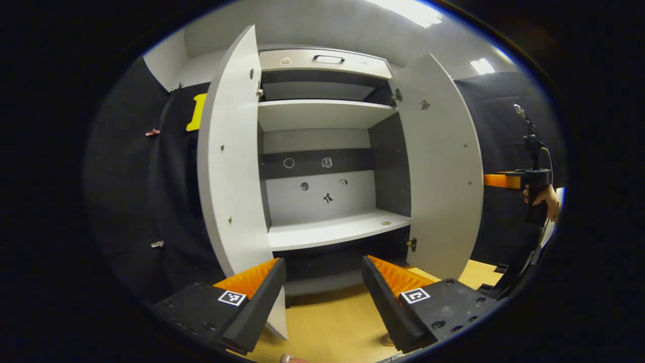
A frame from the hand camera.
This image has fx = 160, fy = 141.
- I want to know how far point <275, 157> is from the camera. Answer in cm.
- ~66.9 cm.
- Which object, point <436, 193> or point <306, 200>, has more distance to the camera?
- Point <306, 200>.
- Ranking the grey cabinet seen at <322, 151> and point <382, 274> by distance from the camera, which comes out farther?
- The grey cabinet seen at <322, 151>.
